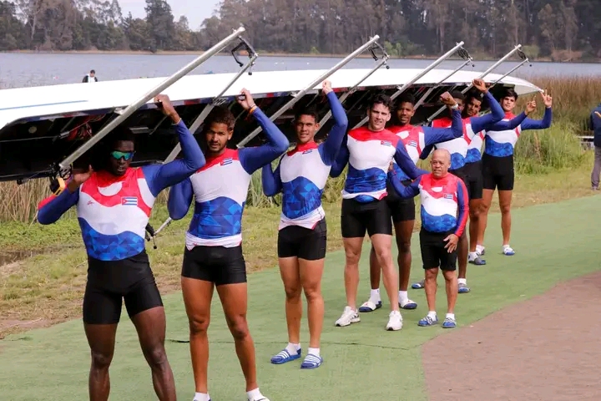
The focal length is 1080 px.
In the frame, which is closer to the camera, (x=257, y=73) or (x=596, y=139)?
(x=257, y=73)

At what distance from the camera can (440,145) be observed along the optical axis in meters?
10.6

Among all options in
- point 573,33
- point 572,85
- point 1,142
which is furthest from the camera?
point 573,33

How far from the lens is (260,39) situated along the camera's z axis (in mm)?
50531

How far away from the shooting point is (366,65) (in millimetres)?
40844

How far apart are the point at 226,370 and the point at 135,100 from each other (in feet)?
7.66

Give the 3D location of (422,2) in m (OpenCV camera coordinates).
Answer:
(7.24, -11.69, 64.12)

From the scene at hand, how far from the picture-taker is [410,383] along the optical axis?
710cm

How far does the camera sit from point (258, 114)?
268 inches

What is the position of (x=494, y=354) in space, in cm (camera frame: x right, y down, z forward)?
(138, 110, 772)

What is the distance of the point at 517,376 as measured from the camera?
7148 millimetres

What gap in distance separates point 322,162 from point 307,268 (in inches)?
30.4

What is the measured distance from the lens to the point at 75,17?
52969 mm

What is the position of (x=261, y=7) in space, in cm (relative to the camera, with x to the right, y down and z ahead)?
(-175, -869, 4891)

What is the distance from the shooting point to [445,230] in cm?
879

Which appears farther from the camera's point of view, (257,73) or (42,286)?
(42,286)

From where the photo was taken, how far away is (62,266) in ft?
41.2

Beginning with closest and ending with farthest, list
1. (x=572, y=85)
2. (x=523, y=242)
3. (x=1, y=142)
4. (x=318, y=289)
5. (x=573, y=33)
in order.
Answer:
(x=1, y=142)
(x=318, y=289)
(x=523, y=242)
(x=572, y=85)
(x=573, y=33)

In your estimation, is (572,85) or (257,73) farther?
(572,85)

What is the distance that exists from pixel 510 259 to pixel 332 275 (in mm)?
2014

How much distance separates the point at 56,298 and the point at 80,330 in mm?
1768

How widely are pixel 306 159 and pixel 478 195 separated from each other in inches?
148

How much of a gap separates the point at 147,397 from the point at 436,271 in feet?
9.37
